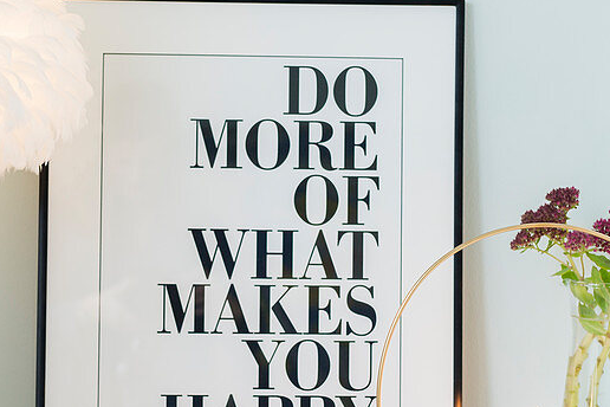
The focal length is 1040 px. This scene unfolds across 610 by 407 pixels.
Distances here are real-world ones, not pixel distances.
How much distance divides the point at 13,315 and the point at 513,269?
2.27 feet

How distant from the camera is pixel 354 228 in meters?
1.40

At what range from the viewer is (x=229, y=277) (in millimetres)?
1387

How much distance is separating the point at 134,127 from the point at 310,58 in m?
0.25

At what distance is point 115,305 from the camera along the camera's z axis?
1.37m

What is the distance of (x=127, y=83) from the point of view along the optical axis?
1.38 meters

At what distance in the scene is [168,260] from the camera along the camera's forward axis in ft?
4.53

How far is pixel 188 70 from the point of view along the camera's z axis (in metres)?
1.39

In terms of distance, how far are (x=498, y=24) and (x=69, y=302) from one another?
2.29 ft

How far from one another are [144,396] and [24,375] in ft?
0.57

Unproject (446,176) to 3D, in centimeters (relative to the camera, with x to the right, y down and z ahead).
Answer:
(19, -4, 142)

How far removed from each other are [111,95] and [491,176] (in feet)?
1.75

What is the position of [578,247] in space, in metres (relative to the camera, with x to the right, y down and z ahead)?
(0.33, 0.05, 1.28)

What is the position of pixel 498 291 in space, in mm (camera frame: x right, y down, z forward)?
(267, 122, 1454)

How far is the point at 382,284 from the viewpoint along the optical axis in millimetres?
1405

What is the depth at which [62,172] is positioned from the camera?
1367mm

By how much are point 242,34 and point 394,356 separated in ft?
1.57

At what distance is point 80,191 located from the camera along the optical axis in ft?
4.49
